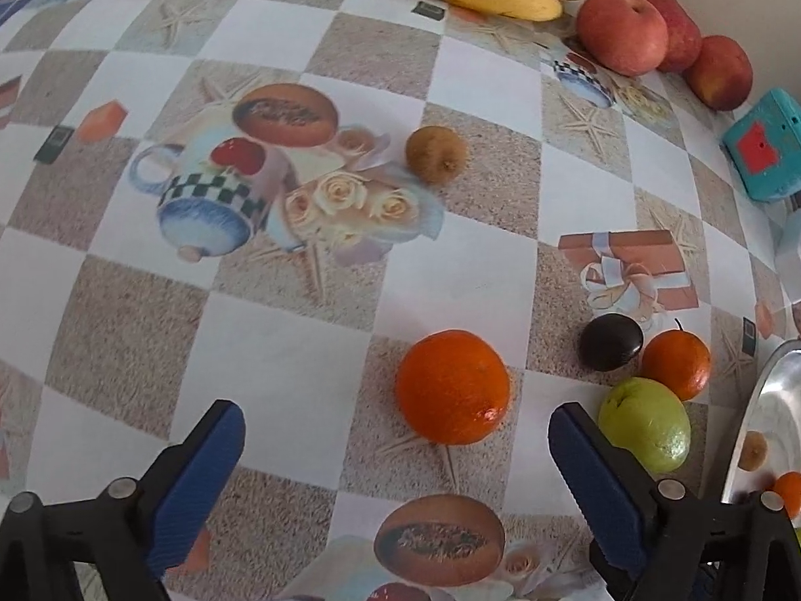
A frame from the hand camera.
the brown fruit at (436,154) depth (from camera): 0.161 m.
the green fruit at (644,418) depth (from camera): 0.130 m.
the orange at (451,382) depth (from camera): 0.122 m.
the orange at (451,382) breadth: 0.037 m.
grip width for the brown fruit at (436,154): 0.026 m.
